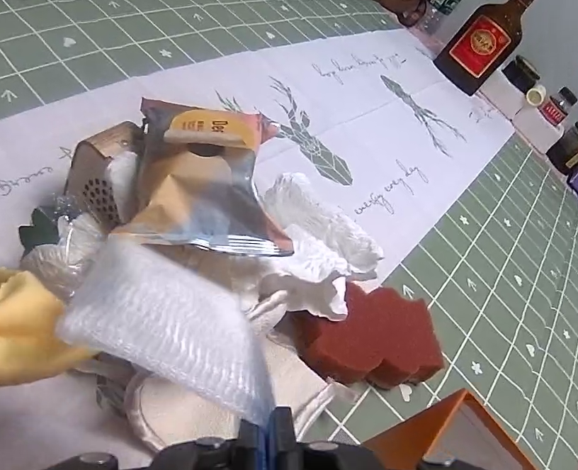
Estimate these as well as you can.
Operator: Which object, the point at column 485, row 444 or the point at column 321, row 12, has more distance to the camera?
Robot: The point at column 321, row 12.
Operator: In this picture, how far from the camera is the point at column 254, row 92, in meters?
Robot: 0.557 m.
Operator: At what distance from the camera does the point at column 293, row 216 appear, in meters?
Robot: 0.375 m.
Operator: Check whether the distance from the camera to the point at column 49, row 354 exceeds 0.083 m.
Robot: Yes.
Operator: In terms of depth, which comes first from the camera: the point at column 455, row 27 or the point at column 83, row 269?
Robot: The point at column 83, row 269.
Operator: Between the point at column 49, row 354 and the point at column 83, row 269, what's the distance, in meters?
Robot: 0.100 m.
